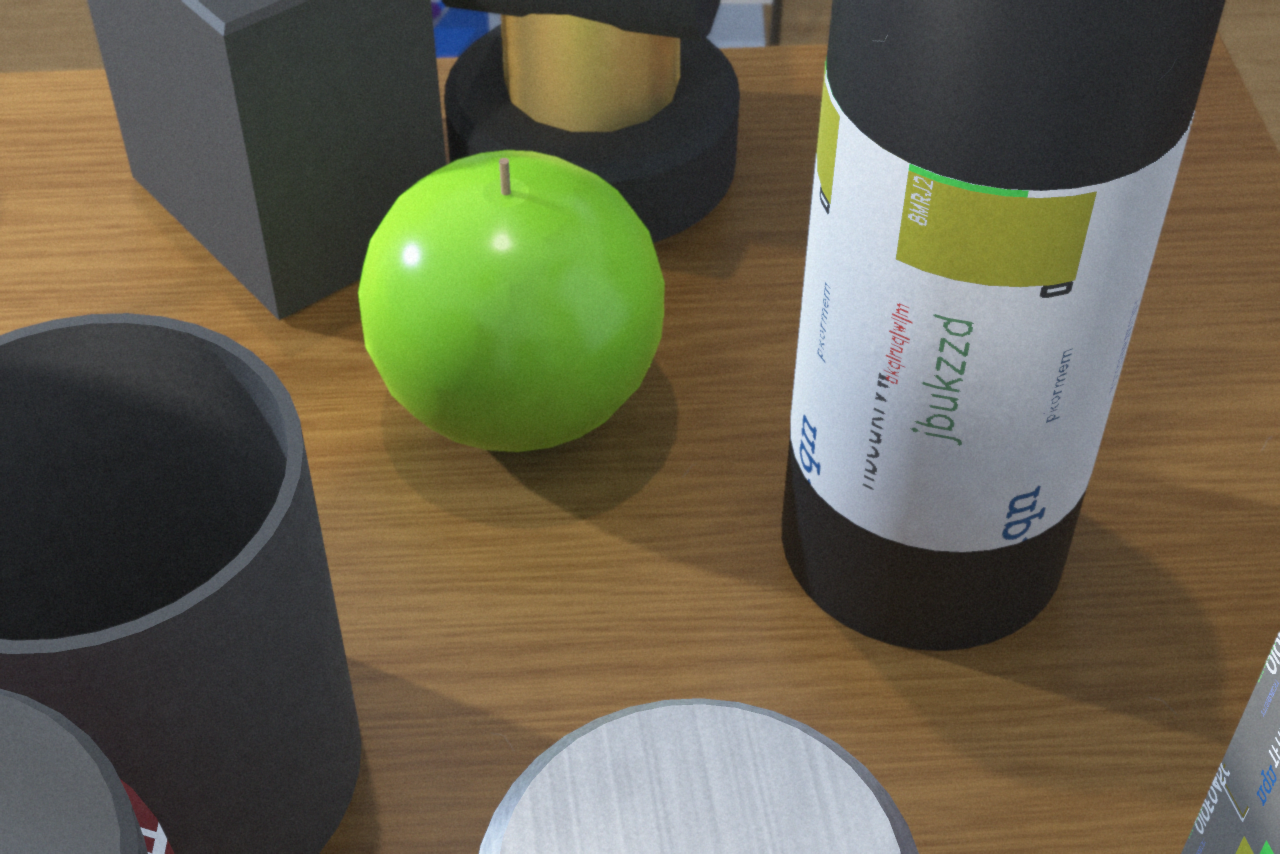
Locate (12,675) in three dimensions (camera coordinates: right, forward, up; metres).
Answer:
(-0.115, 0.326, -0.045)

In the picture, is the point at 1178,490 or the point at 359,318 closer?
the point at 1178,490

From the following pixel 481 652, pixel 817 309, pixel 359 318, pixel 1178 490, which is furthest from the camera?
pixel 359 318

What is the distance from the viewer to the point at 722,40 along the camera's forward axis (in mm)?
2139

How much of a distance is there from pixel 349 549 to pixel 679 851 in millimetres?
206

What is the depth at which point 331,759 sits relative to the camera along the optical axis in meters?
0.40

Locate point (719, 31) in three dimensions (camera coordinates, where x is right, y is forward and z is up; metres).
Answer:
(0.096, 2.152, 0.478)

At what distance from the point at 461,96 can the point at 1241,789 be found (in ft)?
1.08

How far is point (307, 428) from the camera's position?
50.5 cm

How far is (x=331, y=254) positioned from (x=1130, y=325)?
0.803 feet

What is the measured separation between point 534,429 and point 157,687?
0.497ft

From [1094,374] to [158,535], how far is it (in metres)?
0.22

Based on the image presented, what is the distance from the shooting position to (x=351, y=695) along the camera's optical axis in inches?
16.44

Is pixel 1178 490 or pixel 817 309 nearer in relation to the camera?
pixel 817 309

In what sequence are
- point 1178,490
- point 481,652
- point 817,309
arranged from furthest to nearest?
point 1178,490, point 481,652, point 817,309

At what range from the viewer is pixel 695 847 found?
0.29 meters

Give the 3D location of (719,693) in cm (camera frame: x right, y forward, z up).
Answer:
(2.0, 44.4, -6.7)

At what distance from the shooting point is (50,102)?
60.9 cm

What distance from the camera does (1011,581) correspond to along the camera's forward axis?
0.44 meters

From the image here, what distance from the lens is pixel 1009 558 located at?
16.91 inches

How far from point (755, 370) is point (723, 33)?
169.2 cm

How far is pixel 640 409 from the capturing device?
1.677 ft
